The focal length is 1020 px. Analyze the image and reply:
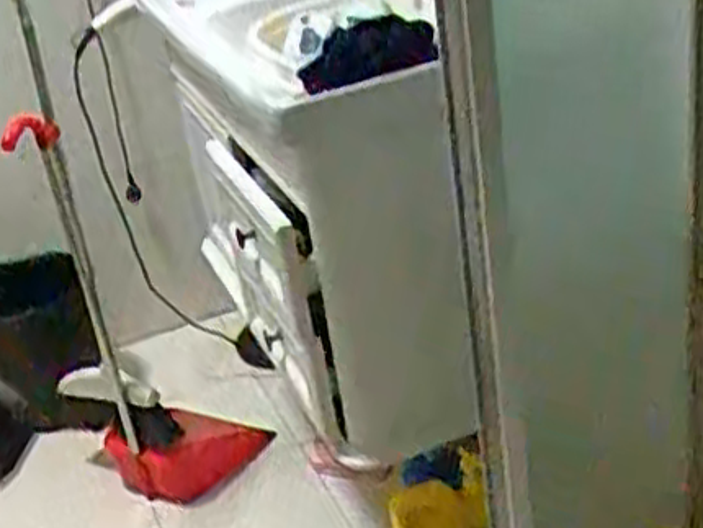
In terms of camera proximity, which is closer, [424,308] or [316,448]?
[424,308]

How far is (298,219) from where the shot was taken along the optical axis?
1.216m

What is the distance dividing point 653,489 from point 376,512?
1.461 feet

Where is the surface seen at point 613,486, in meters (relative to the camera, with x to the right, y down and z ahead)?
(0.364, 0.308, 1.431)

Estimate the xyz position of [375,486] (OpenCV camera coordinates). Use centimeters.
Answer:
(3.8, 35.4, 163.8)

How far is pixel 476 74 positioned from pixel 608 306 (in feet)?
1.408

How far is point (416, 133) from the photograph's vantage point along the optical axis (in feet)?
3.457

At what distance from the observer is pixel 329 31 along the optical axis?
4.042 feet

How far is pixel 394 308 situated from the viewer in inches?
50.24

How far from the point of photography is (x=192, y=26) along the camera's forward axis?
5.318ft

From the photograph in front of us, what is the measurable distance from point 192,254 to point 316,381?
45.71 inches

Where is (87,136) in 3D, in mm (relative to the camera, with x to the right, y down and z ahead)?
(-533, -257, 2048)

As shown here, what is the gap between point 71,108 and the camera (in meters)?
1.999

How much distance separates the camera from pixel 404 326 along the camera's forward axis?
4.282 feet

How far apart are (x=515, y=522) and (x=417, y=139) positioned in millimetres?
629

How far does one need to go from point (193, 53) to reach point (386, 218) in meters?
0.526

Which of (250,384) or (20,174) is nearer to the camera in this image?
(20,174)

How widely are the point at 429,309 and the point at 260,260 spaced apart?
235 millimetres

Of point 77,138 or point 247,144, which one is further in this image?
point 77,138

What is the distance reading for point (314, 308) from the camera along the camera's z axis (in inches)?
50.09

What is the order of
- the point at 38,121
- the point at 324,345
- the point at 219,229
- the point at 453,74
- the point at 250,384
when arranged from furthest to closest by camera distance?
1. the point at 250,384
2. the point at 219,229
3. the point at 38,121
4. the point at 324,345
5. the point at 453,74

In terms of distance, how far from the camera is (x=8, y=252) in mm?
1575

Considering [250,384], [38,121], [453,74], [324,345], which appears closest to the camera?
[453,74]
